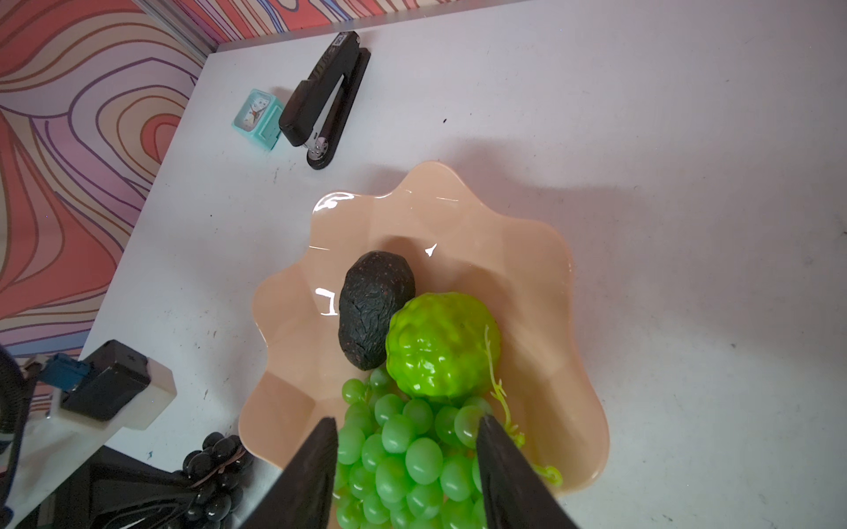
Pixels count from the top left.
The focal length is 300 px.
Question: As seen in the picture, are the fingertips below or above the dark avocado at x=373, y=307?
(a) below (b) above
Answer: a

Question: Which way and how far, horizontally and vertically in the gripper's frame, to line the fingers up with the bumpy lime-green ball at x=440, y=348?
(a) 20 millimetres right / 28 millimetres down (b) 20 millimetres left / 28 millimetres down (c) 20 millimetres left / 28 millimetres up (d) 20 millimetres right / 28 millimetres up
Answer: a

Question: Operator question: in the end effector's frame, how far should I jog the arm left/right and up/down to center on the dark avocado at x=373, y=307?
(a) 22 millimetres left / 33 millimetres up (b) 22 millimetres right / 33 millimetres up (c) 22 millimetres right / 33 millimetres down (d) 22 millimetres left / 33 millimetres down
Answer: d

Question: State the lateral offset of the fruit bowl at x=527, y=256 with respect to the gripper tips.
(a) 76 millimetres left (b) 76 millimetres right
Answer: b

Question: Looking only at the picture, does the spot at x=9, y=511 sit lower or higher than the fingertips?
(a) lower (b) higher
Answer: a

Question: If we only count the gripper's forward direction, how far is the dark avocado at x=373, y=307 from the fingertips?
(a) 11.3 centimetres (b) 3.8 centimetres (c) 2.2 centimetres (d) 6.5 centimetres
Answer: a

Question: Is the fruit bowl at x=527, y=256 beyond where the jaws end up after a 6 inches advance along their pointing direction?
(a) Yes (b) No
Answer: b

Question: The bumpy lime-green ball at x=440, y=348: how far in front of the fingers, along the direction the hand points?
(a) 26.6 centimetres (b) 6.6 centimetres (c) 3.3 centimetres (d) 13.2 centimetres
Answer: b

